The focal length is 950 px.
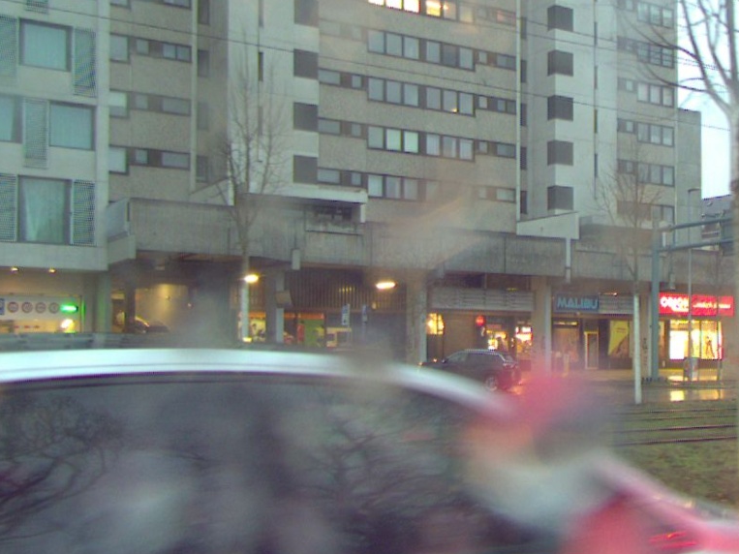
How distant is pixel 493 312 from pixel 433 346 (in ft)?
14.7

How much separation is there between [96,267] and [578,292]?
24.4 meters

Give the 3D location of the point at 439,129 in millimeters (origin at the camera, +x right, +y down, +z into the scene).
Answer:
(4394, -8736, 59401)

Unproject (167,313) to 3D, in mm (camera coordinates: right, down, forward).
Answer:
(-11273, 1964, 53554)

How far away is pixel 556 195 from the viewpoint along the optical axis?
60.6 metres

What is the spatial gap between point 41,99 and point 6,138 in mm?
2014

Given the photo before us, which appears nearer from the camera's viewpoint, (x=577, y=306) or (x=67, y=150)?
(x=67, y=150)

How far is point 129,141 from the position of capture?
164 feet

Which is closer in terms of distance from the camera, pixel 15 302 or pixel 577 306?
pixel 15 302

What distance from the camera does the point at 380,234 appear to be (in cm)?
4172

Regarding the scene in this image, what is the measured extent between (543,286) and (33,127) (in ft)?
82.3

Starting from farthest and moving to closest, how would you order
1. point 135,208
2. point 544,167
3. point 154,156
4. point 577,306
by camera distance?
point 544,167, point 577,306, point 154,156, point 135,208

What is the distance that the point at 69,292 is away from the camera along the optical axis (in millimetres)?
38674

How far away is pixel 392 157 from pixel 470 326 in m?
11.5

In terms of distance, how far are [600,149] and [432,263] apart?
24.0m

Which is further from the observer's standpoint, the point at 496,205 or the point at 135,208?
the point at 496,205

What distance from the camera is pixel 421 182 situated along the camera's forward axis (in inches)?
2310

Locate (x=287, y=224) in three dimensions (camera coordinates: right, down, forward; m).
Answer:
(-3.35, -2.08, 39.52)

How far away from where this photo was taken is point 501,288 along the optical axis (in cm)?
4675

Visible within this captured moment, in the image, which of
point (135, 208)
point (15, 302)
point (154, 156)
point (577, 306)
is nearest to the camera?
point (135, 208)

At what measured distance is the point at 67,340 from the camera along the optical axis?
4099 centimetres

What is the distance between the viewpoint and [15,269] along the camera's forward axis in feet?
123

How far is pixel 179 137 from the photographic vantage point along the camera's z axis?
51057mm
